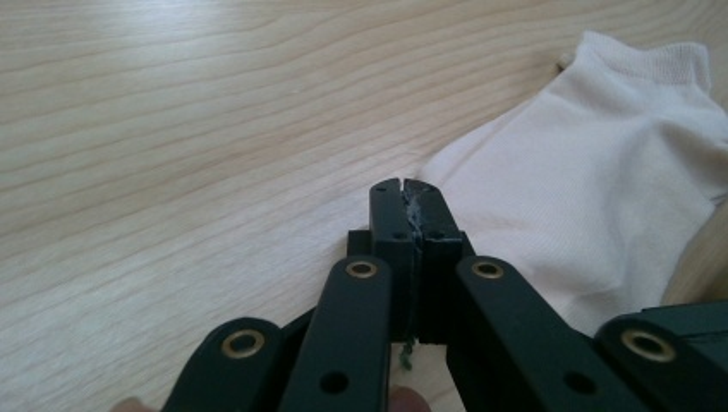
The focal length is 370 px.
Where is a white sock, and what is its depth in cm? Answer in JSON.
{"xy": [582, 184], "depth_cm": 12.8}
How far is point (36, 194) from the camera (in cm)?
8.9
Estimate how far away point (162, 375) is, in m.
0.080
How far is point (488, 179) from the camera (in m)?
0.120
